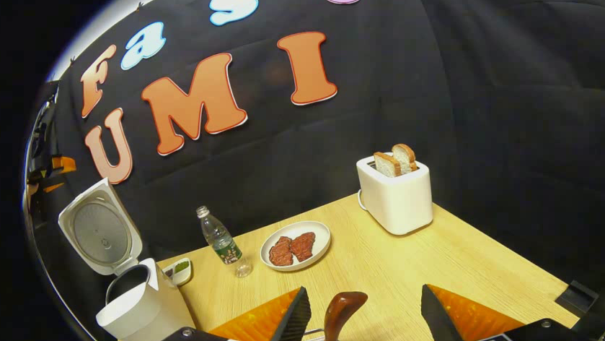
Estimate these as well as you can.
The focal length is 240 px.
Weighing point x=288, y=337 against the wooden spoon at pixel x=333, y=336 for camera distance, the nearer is point x=288, y=337.
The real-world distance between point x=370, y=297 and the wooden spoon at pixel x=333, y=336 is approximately 20.4 cm.
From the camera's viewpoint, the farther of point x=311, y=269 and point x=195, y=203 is point x=195, y=203.
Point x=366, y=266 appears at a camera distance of 43.3 cm.
